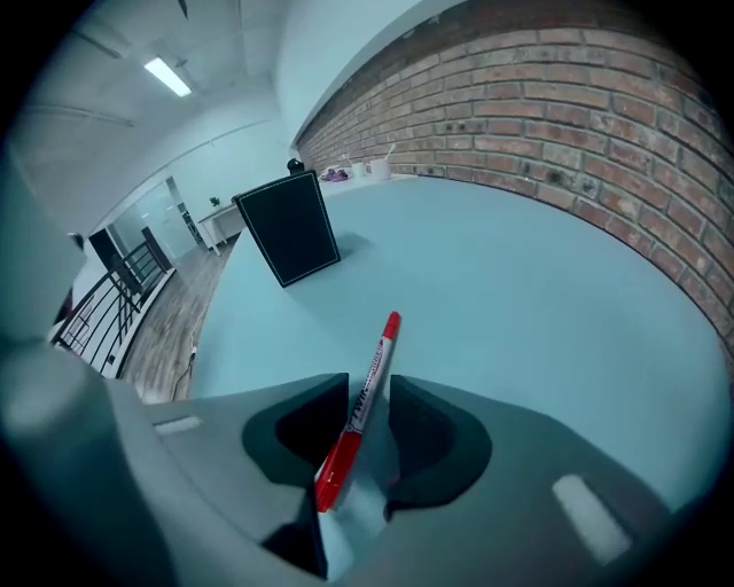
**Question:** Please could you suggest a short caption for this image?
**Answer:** Gripper reaching for a red marker

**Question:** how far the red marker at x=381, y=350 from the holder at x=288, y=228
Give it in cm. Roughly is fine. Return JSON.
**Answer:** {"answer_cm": 16}

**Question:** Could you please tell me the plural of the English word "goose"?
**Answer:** Geese

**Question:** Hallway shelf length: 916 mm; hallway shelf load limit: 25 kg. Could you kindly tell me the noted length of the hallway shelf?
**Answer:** 916 mm

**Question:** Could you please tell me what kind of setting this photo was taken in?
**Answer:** It was taken indoors, in a bright room with white walls and a brick wall along one side.

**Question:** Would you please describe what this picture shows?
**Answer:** A wide-angle view from a gripper shows a red and white marker between its jaws on a pale table, with a dark upright box-like object behind it and a brick wall to the right.

